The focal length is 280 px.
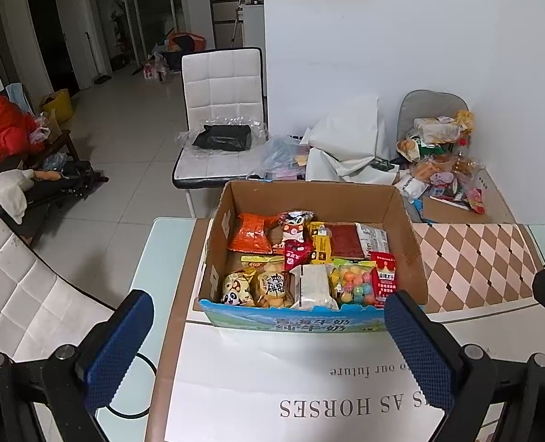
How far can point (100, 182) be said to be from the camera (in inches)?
67.34

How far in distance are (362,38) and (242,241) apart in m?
0.870

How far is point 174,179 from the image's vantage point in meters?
1.111

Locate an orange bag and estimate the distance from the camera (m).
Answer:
(249, 232), 0.517 m

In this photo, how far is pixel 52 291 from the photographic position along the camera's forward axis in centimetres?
74.7

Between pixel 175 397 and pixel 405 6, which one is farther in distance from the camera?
pixel 405 6

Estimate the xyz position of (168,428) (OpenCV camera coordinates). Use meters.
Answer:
(-0.154, 0.316, 0.321)

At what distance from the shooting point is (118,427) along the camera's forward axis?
1.061 feet

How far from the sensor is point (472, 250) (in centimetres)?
52.2

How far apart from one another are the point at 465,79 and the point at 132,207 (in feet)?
6.070

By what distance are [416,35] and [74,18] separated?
4.051 m

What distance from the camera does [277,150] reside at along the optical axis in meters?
1.116

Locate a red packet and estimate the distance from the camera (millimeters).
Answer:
(383, 278), 452 millimeters

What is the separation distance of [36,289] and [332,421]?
37.30 inches

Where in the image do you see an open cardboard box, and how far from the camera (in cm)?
[314,195], 52.3 cm

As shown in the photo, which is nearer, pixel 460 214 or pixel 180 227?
pixel 180 227

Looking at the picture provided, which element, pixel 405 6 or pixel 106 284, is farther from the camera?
pixel 106 284

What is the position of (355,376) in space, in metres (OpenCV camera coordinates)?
(0.127, 0.240, 0.378)

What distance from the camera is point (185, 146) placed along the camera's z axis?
1239 millimetres

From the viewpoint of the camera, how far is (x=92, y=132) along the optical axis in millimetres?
2189
